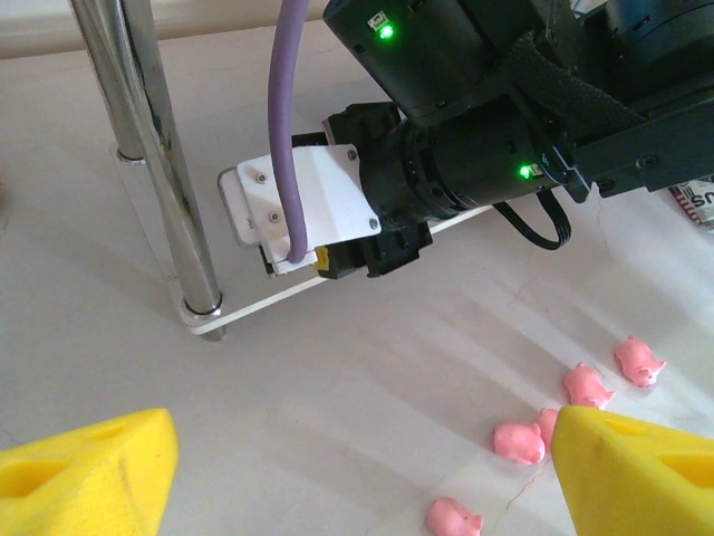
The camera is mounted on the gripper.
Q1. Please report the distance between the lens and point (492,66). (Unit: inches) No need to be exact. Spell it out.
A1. six inches

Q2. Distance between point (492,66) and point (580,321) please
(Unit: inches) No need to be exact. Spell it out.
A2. fifteen inches

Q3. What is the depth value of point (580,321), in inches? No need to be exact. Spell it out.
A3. eighteen inches

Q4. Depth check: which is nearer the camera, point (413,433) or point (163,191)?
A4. point (163,191)

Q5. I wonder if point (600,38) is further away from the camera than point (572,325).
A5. no

